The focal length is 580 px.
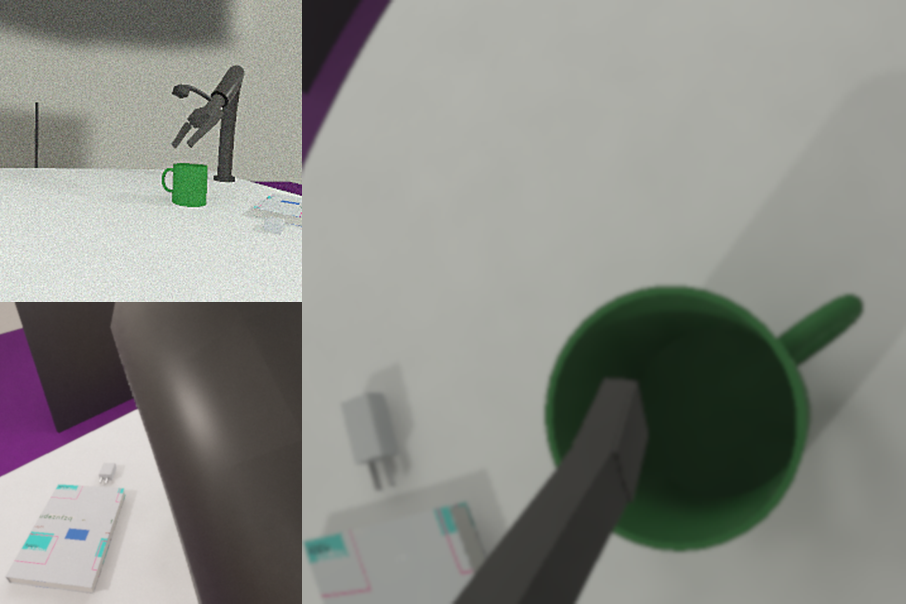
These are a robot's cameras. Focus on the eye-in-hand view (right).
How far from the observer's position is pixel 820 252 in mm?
276

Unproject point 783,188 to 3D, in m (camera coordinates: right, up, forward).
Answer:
(0.093, 0.059, 0.288)

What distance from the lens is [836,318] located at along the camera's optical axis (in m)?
0.189

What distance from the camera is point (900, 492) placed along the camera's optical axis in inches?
9.59

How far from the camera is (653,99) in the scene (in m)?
0.325

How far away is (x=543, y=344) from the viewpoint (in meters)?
0.322

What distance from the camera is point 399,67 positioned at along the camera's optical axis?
1.343 feet

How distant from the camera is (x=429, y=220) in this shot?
1.203ft

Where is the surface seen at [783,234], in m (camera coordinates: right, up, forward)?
(0.092, 0.035, 0.284)

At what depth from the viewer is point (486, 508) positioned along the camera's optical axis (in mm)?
321

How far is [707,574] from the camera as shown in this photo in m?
0.272
